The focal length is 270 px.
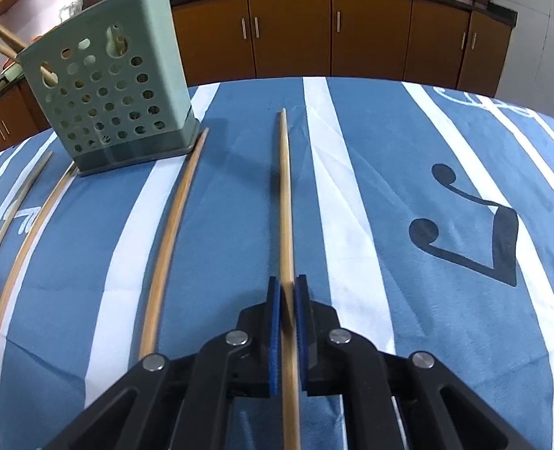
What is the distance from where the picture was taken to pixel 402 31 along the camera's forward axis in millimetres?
972

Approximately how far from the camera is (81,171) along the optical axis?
0.21 metres

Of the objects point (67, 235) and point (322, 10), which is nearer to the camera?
point (67, 235)

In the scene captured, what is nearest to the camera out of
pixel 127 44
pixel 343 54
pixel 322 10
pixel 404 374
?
pixel 404 374

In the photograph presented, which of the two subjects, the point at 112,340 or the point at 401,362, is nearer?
the point at 401,362

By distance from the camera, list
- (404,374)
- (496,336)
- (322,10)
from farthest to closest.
(322,10) > (496,336) > (404,374)

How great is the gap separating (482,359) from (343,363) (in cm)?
9.5

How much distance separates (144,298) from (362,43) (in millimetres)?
1395

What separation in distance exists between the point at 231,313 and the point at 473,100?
15.65 inches

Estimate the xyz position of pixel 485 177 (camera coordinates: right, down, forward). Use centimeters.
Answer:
(17.5, -3.9, 17.4)

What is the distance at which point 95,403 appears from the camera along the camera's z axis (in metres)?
0.04

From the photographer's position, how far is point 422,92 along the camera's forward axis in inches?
10.81

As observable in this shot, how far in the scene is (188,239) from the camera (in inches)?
6.12

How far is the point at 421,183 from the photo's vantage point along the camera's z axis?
17.2 cm

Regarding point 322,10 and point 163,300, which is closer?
point 163,300

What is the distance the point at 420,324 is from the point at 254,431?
0.09 metres

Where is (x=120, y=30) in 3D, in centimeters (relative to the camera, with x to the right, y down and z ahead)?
(-10.5, -12.6, 11.9)

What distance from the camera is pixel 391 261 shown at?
136 mm

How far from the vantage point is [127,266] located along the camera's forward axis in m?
0.15

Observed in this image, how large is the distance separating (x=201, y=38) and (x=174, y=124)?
1.17 metres

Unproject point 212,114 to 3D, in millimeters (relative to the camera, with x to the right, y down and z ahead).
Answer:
(-66, -111, 249)

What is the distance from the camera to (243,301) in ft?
0.42

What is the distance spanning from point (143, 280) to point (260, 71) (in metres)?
1.30
